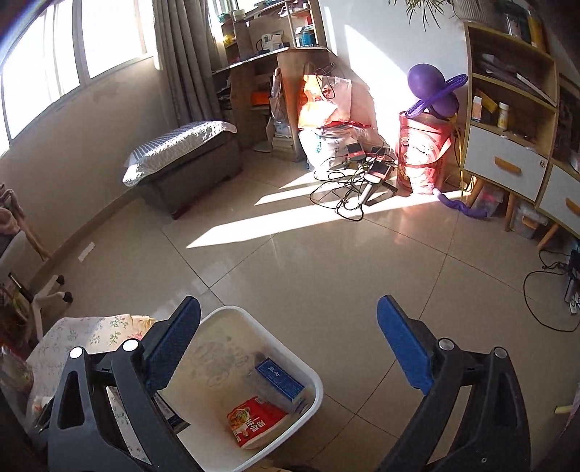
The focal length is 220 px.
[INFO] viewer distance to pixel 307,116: 108.7 cm
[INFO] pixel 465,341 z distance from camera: 41.0 cm
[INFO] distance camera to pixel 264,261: 75.7 cm
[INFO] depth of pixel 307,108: 106.5 cm
